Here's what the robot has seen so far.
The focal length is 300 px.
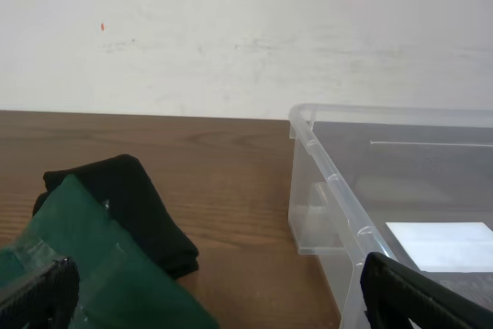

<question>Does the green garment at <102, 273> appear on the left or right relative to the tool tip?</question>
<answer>left</answer>
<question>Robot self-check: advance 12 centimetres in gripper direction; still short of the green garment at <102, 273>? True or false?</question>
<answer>false</answer>
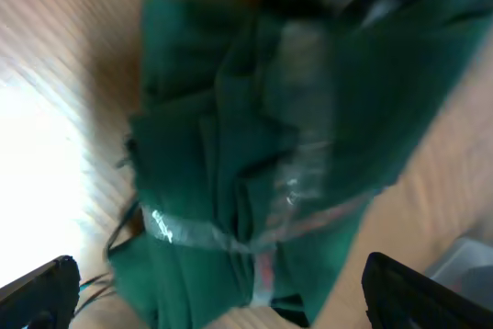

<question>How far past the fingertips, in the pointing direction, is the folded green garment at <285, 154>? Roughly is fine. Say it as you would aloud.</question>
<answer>two centimetres</answer>
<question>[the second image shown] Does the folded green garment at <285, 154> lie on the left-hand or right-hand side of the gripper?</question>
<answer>right</answer>
